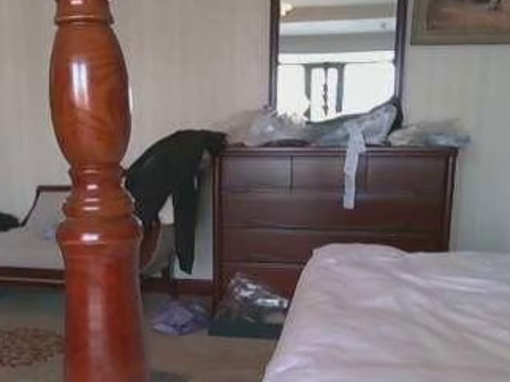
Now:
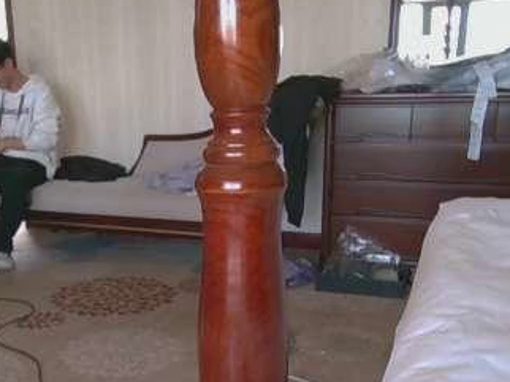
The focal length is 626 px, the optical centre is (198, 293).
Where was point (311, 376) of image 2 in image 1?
out of view
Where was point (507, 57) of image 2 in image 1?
[372, 116]
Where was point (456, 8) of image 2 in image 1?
[333, 70]
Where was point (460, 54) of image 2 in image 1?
[337, 112]
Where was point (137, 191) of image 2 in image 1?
[29, 241]
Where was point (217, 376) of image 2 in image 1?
out of view
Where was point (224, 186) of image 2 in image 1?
[82, 237]
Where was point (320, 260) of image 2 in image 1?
[213, 306]
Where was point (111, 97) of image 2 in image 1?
[2, 148]
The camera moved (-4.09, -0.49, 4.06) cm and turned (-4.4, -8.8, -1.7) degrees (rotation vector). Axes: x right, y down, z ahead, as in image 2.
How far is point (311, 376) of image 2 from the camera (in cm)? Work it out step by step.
Same point in image 1: out of view, so can't triangulate
Depth ≈ 208.9 cm
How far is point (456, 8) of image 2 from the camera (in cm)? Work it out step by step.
Same point in image 1: (333, 70)
Lens distortion: small
Corrected for the turn = (333, 70) rotated by (4.4, 8.8, 1.7) degrees = (452, 8)
Shift in x = 452 − 456 = -4 px, too small to triangulate
Depth ≈ 307.6 cm
